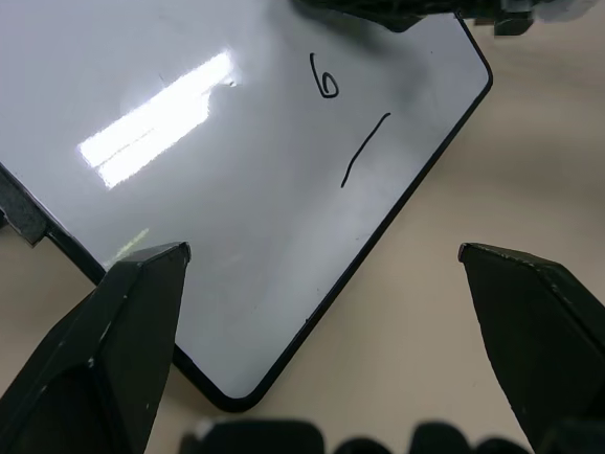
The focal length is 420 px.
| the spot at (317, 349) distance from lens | 18 cm |
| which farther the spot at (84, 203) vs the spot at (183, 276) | the spot at (84, 203) |
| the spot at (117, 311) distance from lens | 6 cm |
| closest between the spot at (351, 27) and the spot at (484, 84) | the spot at (351, 27) |
